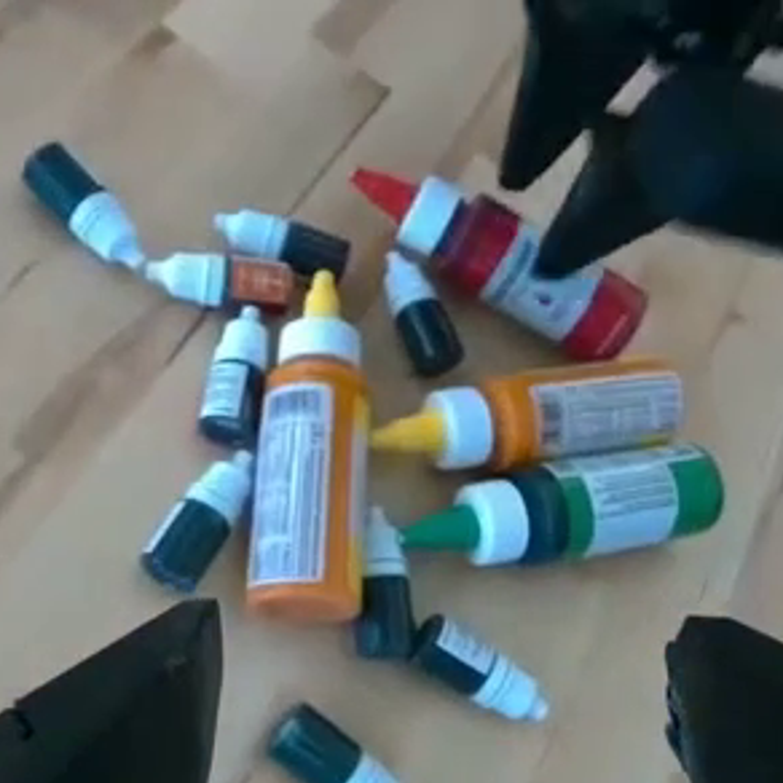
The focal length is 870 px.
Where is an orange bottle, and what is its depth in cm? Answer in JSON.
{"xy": [309, 459], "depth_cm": 25.5}
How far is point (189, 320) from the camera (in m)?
0.316
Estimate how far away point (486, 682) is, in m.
0.268
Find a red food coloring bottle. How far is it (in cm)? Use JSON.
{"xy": [470, 237], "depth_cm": 30.0}
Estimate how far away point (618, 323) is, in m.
0.314
